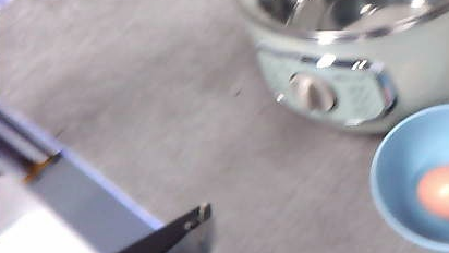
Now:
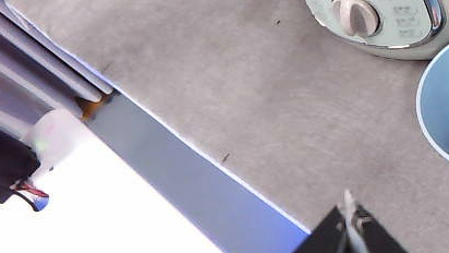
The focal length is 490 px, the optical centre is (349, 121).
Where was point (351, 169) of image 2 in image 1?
[308, 241]
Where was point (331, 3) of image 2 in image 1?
[290, 81]
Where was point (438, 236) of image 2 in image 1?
out of view
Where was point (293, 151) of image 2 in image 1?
[250, 222]
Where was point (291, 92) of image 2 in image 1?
[249, 162]
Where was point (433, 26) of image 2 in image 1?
[386, 105]
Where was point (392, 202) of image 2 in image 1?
out of view
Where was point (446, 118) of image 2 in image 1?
[400, 191]
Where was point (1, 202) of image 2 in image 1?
out of view
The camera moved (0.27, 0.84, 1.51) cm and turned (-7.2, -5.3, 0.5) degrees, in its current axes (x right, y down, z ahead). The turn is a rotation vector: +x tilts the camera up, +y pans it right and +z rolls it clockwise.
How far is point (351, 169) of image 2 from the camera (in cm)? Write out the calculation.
Match in image 1: (308, 241)
Lens distortion: small
Corrected for the turn = (308, 241) rotated by (7.2, 5.3, -0.5) degrees = (355, 177)
Disparity in y = 177 − 169 = 8 px, too small to triangulate
Estimated depth ≈ 40.5 cm
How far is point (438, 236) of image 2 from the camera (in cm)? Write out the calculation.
Match in image 1: out of view, so can't triangulate
Estimated depth ≈ 35.7 cm
